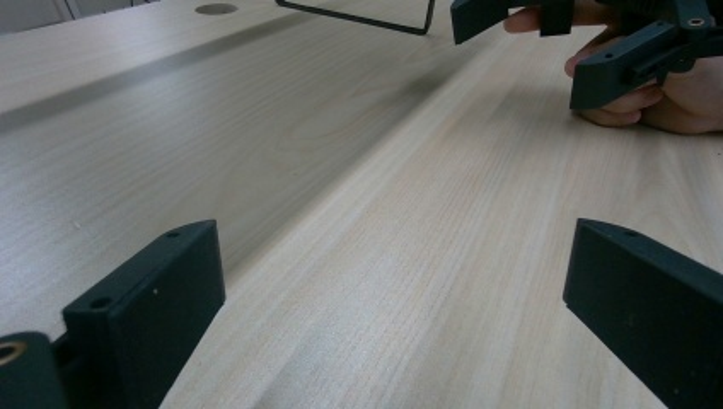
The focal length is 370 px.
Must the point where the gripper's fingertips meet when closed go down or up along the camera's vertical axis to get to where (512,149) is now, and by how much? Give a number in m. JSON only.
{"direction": "up", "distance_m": 0.050}

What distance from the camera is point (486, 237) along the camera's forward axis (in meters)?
0.213

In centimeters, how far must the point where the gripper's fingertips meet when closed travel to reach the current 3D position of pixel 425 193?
13.0

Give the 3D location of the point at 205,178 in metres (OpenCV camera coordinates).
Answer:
(-0.102, -0.018, 0.241)

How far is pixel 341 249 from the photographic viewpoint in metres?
0.201

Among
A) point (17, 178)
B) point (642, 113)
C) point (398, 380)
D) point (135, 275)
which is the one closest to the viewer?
point (135, 275)

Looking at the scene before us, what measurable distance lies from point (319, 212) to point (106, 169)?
14.8 cm

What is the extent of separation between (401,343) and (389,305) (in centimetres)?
2.0

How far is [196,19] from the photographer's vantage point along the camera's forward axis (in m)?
0.481

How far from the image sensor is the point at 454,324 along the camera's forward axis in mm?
171

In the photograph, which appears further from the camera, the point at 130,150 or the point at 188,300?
the point at 130,150

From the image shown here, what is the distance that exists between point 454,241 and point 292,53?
299 mm

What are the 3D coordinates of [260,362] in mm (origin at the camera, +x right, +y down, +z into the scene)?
(-42, 66, 154)

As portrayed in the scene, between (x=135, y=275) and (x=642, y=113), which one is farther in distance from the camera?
(x=642, y=113)

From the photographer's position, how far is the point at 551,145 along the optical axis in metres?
0.289

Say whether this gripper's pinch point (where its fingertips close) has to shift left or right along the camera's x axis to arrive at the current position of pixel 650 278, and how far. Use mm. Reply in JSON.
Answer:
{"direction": "right", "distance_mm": 49}

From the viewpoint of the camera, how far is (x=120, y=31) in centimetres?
43.3

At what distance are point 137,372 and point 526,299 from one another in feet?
0.562

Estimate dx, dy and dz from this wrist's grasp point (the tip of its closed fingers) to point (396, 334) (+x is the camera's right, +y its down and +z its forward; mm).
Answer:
(6, 51, 52)

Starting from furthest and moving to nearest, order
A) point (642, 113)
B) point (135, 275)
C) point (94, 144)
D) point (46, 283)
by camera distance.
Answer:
point (642, 113) → point (94, 144) → point (46, 283) → point (135, 275)

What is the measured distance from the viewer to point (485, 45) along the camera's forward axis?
1.489 feet

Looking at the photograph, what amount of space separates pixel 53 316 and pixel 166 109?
0.627ft

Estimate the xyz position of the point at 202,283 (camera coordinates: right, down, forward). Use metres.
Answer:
(-0.035, 0.017, 0.082)

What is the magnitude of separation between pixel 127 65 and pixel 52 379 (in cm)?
40.5

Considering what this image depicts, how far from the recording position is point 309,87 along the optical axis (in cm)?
34.6

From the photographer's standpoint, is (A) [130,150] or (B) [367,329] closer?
(B) [367,329]

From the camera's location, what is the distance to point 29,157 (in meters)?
0.249
